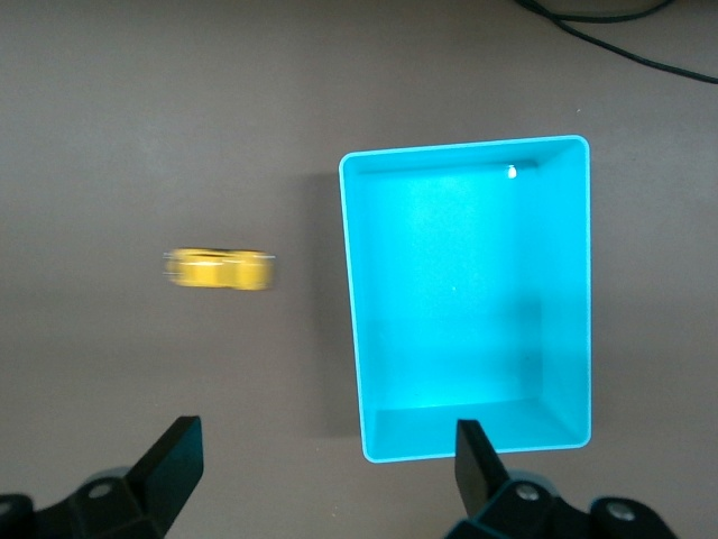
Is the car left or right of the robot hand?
left
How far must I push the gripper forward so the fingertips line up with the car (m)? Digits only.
0.352
